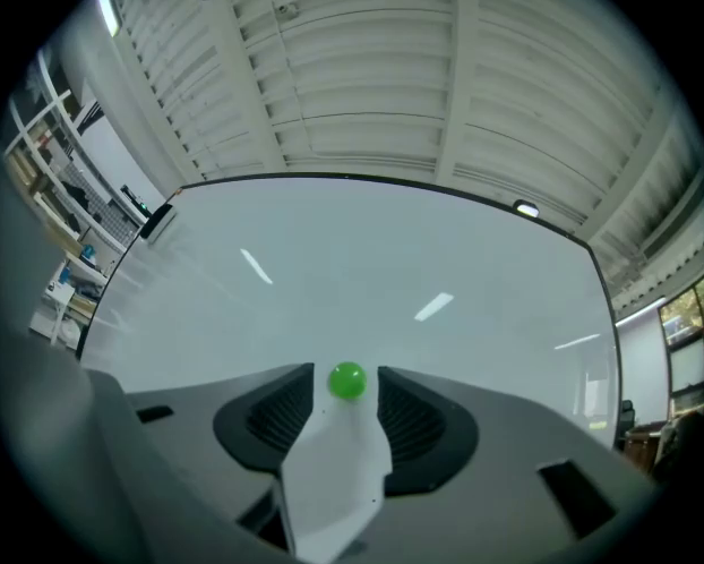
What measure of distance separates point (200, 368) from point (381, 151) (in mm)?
1670

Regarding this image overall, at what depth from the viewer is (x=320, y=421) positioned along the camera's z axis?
0.121 metres

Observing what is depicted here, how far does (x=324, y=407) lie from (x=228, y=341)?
122mm

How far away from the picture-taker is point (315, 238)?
218 millimetres

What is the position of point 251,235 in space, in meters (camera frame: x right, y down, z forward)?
(-0.151, -0.071, 0.231)

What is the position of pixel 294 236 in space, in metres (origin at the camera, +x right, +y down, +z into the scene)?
(-0.078, -0.063, 0.222)

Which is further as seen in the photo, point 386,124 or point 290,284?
point 386,124

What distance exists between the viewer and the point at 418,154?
45.67 inches

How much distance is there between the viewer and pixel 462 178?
119.9 centimetres

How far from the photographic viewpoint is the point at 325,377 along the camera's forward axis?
13.9cm

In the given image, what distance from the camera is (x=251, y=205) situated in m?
0.270

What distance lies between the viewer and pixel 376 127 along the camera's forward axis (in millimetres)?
1058

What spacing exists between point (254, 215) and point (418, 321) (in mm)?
289

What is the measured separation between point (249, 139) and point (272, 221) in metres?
1.965

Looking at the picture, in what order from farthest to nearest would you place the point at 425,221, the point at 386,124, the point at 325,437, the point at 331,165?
the point at 331,165 → the point at 386,124 → the point at 425,221 → the point at 325,437

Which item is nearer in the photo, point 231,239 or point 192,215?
point 231,239

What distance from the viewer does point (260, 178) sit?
1.056ft

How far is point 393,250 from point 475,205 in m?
0.188

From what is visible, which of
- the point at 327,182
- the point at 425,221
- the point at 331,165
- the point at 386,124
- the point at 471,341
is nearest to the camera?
the point at 471,341

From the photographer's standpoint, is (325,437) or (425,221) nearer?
(325,437)

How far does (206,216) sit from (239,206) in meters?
0.085

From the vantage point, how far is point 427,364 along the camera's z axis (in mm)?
140

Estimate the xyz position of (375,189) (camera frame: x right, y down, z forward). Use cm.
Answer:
(3.9, -15.4, 26.4)
